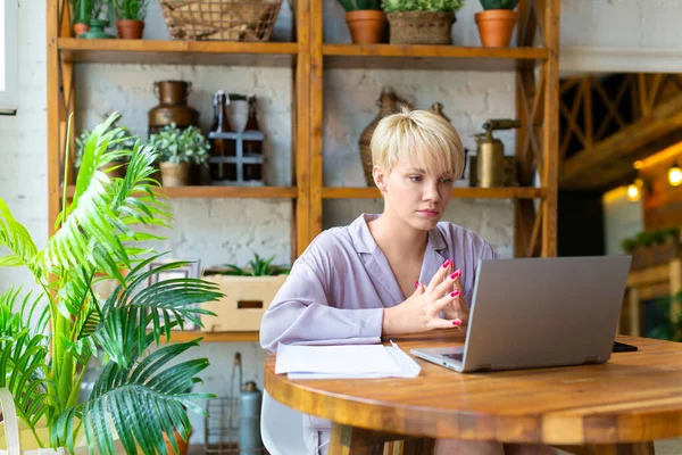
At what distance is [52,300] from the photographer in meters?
2.25

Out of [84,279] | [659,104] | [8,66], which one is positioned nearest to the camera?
[84,279]

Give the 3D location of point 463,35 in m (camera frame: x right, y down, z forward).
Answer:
(0.55, -0.86, 3.86)

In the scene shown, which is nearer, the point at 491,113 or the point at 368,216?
the point at 368,216

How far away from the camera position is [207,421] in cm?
358

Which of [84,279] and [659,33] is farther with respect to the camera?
[659,33]

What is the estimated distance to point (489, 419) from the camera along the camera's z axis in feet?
4.11

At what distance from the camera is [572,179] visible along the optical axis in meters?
10.9

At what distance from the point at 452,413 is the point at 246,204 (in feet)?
8.47

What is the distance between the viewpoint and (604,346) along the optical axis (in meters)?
1.65

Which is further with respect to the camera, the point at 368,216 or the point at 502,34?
the point at 502,34

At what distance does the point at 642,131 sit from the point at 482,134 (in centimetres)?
443

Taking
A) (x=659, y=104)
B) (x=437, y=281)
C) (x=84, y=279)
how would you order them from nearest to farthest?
(x=437, y=281), (x=84, y=279), (x=659, y=104)

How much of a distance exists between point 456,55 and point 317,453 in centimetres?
207

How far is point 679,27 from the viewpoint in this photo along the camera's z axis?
3984 mm

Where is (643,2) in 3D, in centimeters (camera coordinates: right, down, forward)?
(139, -103, 396)

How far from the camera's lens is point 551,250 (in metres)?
3.50

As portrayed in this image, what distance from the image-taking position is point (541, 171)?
11.7 ft

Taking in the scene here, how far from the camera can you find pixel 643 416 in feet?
4.15

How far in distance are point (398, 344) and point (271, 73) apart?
2.14m

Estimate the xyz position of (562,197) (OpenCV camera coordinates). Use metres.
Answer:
(3.48, -0.47, 13.54)

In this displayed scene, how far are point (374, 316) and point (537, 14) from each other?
2.19m

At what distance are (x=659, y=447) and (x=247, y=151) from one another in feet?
7.24
